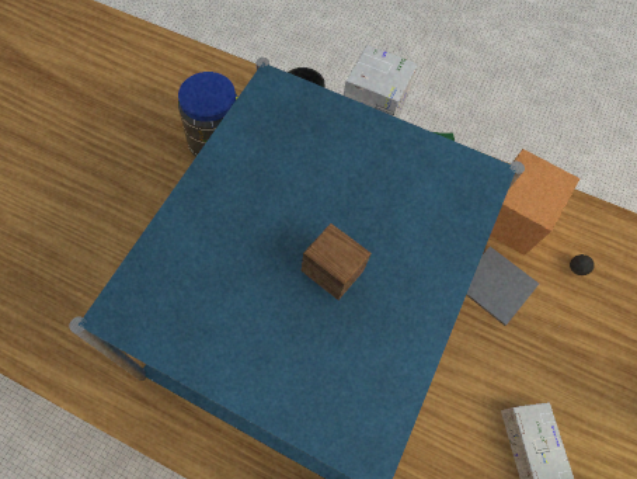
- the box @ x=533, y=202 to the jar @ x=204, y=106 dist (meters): 0.469
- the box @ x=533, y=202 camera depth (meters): 0.719
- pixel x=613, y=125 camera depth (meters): 1.690
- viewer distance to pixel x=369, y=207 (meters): 0.509
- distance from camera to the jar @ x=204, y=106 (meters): 0.704
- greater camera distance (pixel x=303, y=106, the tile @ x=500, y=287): tile @ x=500, y=287
